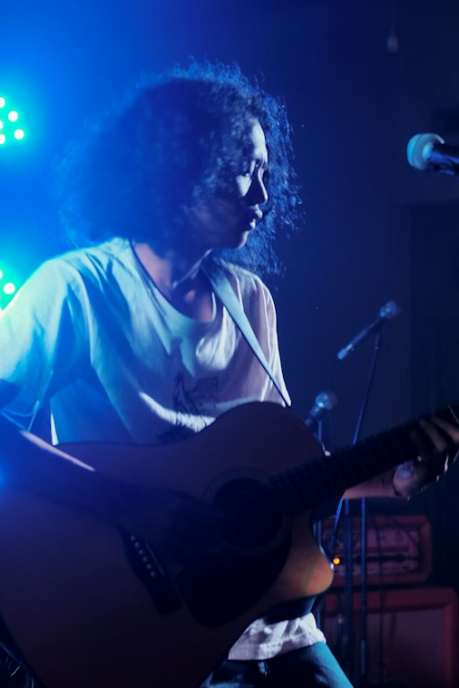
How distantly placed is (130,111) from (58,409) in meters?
0.66

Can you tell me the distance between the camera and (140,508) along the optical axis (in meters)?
2.56

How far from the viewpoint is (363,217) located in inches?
303

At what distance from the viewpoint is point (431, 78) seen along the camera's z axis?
7493 mm

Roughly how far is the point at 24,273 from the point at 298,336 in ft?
9.14

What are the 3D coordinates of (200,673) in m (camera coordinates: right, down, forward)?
(-0.05, 0.52, 2.45)

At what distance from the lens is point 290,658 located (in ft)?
8.18

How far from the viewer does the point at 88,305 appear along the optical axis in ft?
8.69

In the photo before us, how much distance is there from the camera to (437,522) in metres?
7.46

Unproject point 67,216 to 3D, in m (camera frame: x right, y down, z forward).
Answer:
(-0.33, -0.26, 3.04)

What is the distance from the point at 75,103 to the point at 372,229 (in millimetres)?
1638

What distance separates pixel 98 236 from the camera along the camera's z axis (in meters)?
2.95

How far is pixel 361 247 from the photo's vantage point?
302 inches

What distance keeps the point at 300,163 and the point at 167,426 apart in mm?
5377

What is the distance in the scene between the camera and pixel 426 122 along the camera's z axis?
7.55m

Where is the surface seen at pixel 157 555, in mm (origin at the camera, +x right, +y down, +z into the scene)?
(-121, 353, 2562)

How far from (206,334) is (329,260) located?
511 cm

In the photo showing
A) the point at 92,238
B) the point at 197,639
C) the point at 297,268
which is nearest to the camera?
the point at 197,639

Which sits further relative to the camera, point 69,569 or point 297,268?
point 297,268

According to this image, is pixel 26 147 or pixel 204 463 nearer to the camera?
pixel 204 463

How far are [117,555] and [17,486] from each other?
0.68 ft

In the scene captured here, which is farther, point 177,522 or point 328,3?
point 328,3

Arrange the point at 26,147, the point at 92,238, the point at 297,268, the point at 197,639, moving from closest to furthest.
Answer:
the point at 197,639 → the point at 92,238 → the point at 26,147 → the point at 297,268
